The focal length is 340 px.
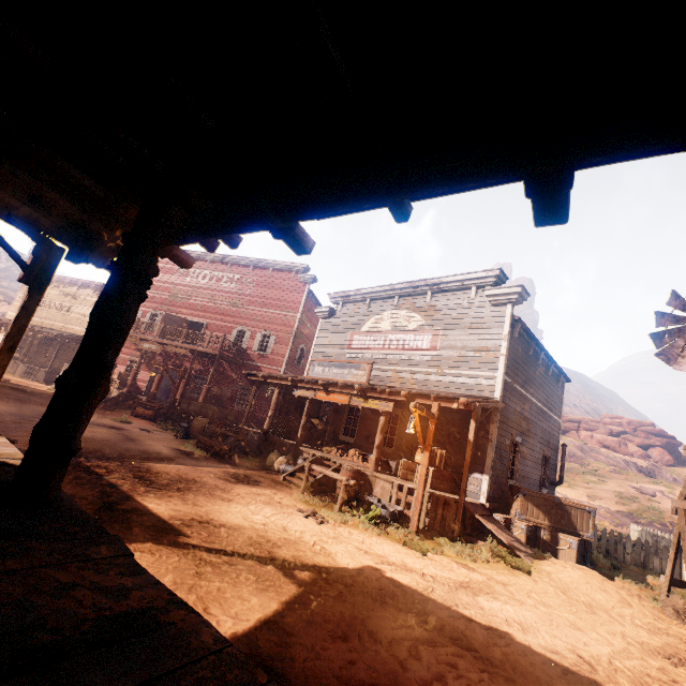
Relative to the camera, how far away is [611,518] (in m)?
27.1

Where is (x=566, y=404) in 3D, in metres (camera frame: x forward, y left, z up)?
(69.25, -45.12, -12.44)

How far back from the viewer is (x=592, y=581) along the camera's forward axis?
294 inches

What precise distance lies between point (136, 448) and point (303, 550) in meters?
7.47

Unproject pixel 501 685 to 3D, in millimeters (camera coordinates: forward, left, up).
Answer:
(3441, -1586, -3436)

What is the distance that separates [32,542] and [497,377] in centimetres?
1166

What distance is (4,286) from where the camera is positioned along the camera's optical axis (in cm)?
6500

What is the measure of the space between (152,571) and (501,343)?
11.2 metres

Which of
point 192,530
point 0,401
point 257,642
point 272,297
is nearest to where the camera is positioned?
point 257,642

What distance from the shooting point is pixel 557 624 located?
17.7ft

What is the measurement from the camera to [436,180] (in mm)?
1839

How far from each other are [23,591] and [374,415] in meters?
13.1

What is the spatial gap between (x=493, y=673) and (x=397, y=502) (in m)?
7.00

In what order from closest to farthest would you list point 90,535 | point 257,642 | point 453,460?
1. point 90,535
2. point 257,642
3. point 453,460

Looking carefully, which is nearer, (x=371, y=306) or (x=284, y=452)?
(x=284, y=452)

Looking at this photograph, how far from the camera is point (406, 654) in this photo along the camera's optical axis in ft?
11.6

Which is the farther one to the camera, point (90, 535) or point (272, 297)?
point (272, 297)

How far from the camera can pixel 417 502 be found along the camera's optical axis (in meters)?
8.70

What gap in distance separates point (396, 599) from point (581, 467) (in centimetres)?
4547

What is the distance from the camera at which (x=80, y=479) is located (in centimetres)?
639

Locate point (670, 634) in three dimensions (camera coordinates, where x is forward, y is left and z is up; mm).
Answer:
(6281, -5997, -5329)

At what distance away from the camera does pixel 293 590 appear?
4266mm

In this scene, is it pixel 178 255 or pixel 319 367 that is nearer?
pixel 178 255
